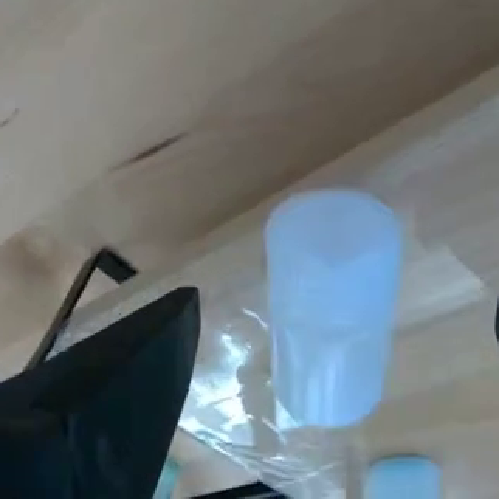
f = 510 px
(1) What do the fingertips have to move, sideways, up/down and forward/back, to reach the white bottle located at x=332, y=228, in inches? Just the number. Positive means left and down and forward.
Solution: [+0.2, -0.5, +0.6]
